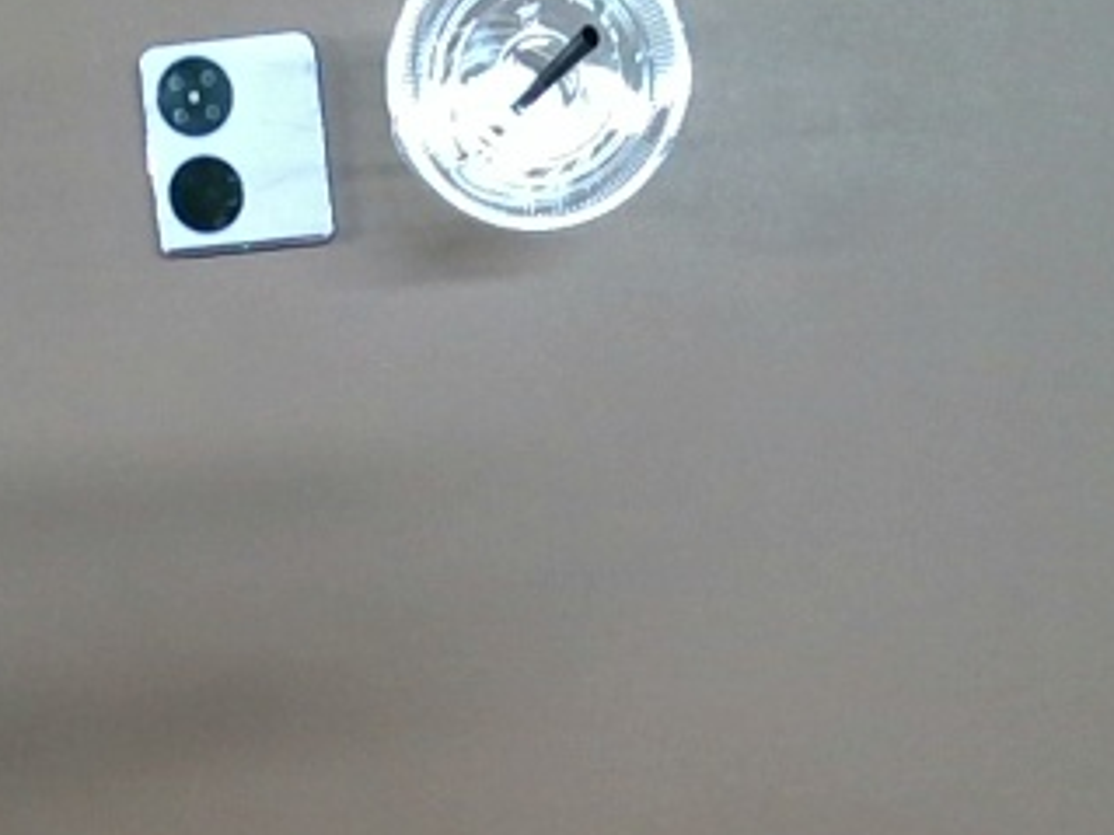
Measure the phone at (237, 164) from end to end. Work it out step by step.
Real size ≈ 8.5 cm
Edges: (226, 40), (245, 249)
Size in the image = √((245 - 226)² + (249 - 40)²) = 210 px
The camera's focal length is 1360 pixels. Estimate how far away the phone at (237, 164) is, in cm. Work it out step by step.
Distance from the camera = focal length · real size / size in the image = 1360 · 8.5 / 210 = 55.0 cm
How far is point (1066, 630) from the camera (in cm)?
60.7
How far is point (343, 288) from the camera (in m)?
0.588
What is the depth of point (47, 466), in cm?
60.9
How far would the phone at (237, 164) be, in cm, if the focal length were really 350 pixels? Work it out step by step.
Distance from the camera = focal length · real size / size in the image = 350 · 8.5 / 210 = 14.2 cm
